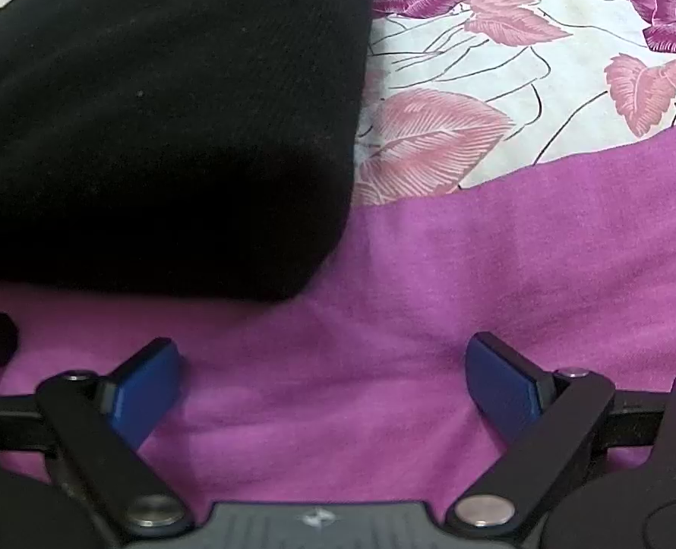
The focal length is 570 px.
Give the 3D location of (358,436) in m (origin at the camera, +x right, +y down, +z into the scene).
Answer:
(0.005, 0.041, 0.137)

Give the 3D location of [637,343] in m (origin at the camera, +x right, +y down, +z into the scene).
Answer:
(0.077, 0.019, 0.131)

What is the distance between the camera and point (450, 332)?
15.0 cm

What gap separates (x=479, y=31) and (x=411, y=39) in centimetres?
2.9

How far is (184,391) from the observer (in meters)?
0.149

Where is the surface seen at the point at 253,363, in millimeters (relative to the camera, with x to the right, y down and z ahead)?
(-23, 24, 151)

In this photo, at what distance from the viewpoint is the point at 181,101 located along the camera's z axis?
12.4 cm

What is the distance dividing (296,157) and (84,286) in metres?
0.091

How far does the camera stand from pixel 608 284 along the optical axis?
14.3cm

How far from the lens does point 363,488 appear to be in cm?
13.0

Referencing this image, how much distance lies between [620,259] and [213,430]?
0.119m

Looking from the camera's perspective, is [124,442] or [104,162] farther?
[104,162]

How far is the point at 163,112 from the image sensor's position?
0.123 meters

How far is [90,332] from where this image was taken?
6.42 inches

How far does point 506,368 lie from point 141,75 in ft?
0.364

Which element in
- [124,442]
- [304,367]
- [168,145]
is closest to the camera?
[124,442]

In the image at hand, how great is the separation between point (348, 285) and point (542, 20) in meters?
0.150

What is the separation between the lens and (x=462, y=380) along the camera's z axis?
5.62 inches

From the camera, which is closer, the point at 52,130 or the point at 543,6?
the point at 52,130

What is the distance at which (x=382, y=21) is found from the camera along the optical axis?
0.235 meters

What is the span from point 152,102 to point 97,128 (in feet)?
0.053

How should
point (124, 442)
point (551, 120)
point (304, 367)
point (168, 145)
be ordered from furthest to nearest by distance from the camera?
1. point (551, 120)
2. point (304, 367)
3. point (168, 145)
4. point (124, 442)

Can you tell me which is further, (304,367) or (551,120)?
(551,120)
